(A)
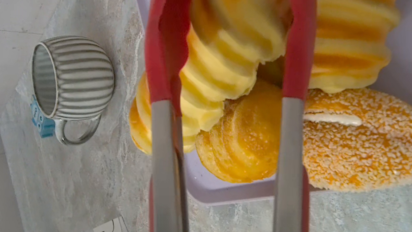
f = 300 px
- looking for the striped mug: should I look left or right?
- left
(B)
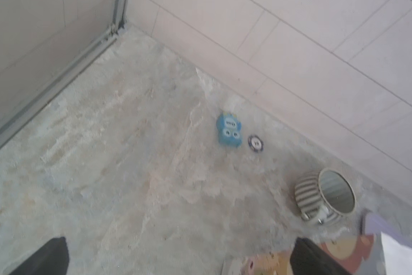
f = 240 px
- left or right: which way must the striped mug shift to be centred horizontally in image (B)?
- left
